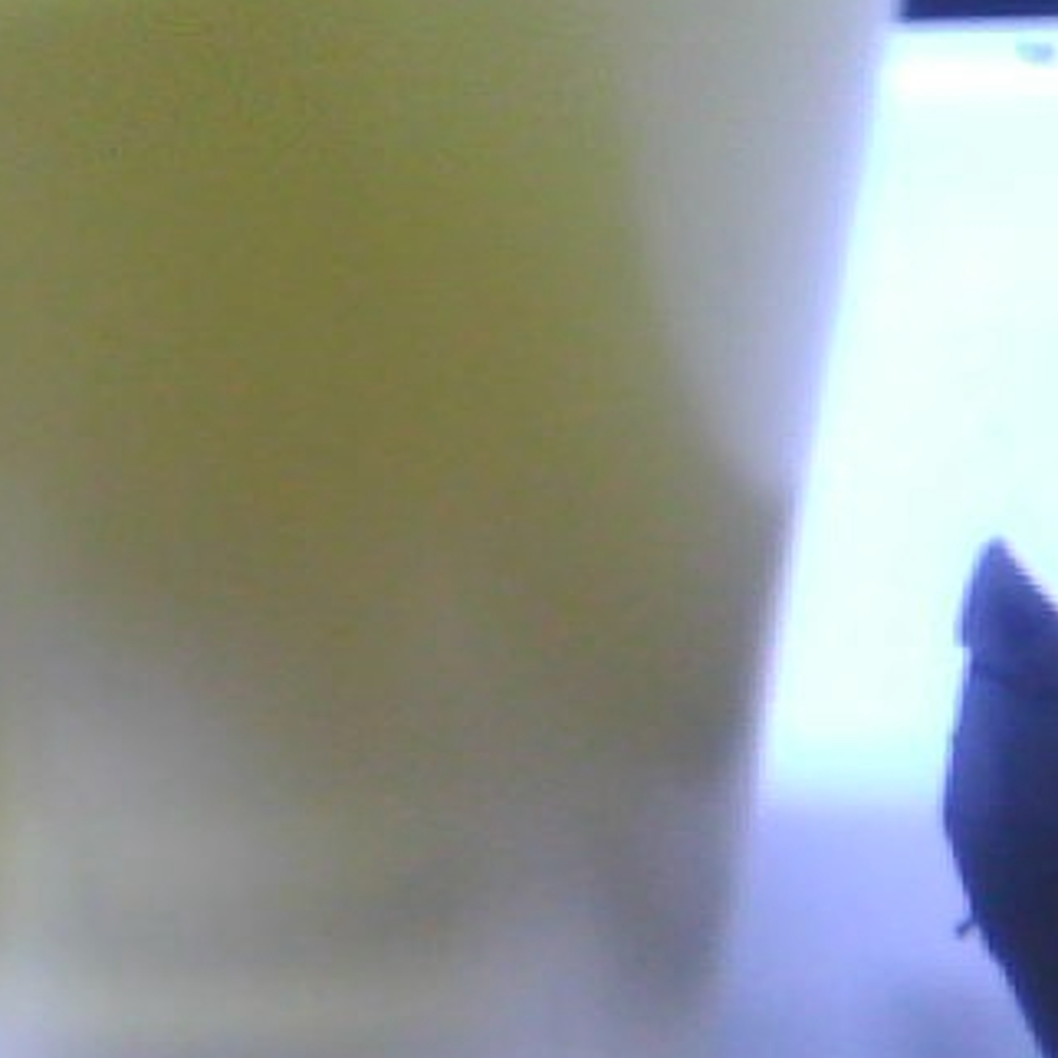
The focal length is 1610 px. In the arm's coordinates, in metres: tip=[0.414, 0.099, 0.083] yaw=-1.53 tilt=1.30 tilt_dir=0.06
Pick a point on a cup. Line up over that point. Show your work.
Cup: at (126, 103)
Going straight down, the gripper lands at: (421, 787)
Error right in the picture ~ -0.023 m
Error up in the picture ~ 0.050 m
Picture right, in the arm's axes = (cos(yaw), sin(yaw)) = (cos(-1.53), sin(-1.53)) = (0.041, -0.999)
Picture up, in the arm's axes = (-sin(yaw), cos(yaw)) = (0.999, 0.041)
Move = error right * picture right + error up * picture up = -0.023 * (0.041, -0.999) + 0.050 * (0.999, 0.041) = (0.049, 0.025) m
New position = tip + move = (0.414, 0.099) + (0.049, 0.025) = (0.463, 0.124) m
Length of the move = sqrt(0.049**2 + 0.025**2) = 0.055 m
Lined up already (within 0.02 m)? 0.055 >= 0.02, so no
